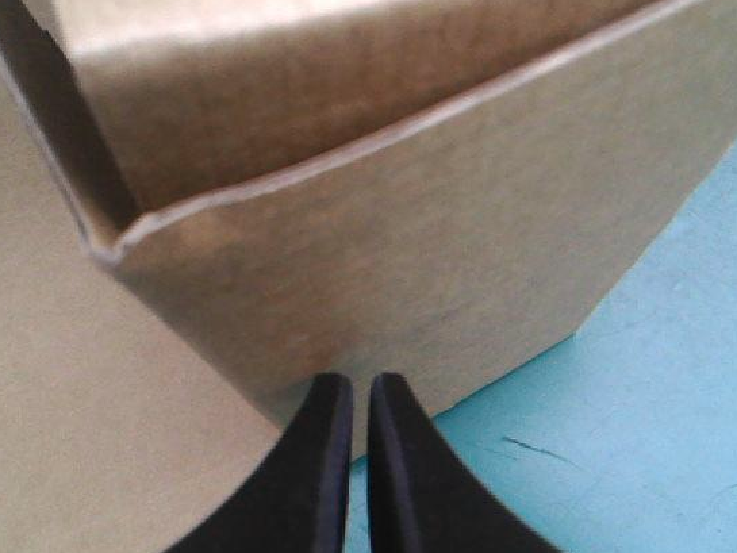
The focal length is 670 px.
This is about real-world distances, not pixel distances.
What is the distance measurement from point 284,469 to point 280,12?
0.055 meters

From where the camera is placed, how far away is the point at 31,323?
283 mm

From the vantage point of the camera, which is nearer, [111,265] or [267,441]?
[111,265]

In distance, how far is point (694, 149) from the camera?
129mm

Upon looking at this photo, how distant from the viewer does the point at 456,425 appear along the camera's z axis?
23.7cm

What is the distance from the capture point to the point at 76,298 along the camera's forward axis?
0.930 feet

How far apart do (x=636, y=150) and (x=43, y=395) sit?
0.808 feet

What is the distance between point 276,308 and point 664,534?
0.580 feet

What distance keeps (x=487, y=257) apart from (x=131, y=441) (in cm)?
19.0

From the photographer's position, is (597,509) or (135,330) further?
(135,330)

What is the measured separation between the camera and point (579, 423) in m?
0.230

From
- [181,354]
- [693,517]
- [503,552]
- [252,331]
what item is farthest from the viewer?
[181,354]

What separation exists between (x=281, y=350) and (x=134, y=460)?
173mm

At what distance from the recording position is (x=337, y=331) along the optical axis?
117 mm

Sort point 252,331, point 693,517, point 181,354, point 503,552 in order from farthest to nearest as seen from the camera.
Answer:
1. point 181,354
2. point 693,517
3. point 252,331
4. point 503,552

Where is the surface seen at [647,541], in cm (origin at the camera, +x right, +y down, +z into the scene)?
(8.7, 8.3, 21.7)

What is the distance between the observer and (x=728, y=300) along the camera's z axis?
0.770 feet

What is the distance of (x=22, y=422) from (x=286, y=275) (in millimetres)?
227

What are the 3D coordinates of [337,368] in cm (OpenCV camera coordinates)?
(-0.6, 1.8, 13.3)

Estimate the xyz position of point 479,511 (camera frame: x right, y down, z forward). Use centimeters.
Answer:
(1.3, 2.7, 7.9)

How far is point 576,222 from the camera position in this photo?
13.1 cm

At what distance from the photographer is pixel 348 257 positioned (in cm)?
9.5

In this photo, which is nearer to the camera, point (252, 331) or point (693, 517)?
point (252, 331)
